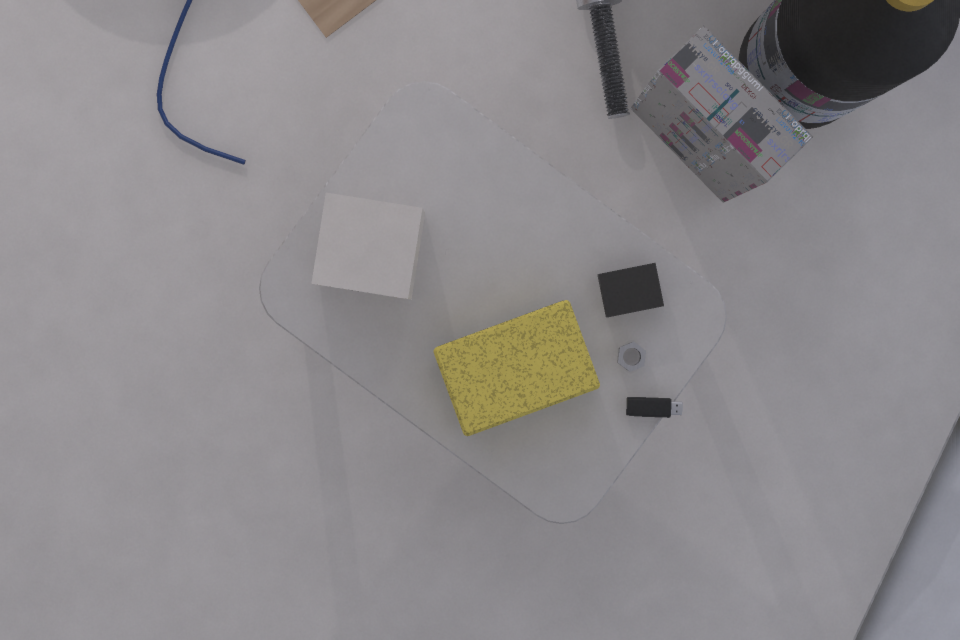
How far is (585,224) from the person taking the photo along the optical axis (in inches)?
42.16

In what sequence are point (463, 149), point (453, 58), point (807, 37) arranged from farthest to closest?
point (453, 58), point (463, 149), point (807, 37)

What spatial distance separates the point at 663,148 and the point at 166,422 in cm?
38.6

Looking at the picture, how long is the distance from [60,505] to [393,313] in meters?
0.293

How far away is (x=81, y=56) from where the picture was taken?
3.914 ft

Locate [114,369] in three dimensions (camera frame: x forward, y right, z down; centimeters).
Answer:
(119.4, -24.8, 3.4)

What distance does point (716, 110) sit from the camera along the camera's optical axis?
100.9 cm

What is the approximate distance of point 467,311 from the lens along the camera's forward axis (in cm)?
107.1

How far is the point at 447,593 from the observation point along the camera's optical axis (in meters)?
1.194

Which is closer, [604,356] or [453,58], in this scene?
[604,356]

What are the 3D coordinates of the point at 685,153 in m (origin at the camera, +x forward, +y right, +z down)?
(1.157, 0.135, -0.110)

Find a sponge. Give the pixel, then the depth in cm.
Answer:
[516,368], 103.6 cm

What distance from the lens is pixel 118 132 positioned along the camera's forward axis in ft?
3.915

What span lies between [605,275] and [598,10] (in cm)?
21.3

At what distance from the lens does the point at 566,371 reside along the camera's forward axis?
3.399ft

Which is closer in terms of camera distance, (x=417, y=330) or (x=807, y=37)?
(x=807, y=37)

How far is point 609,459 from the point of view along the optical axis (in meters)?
1.071

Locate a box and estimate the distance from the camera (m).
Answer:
(719, 118), 1.009 m

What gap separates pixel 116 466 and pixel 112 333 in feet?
0.297
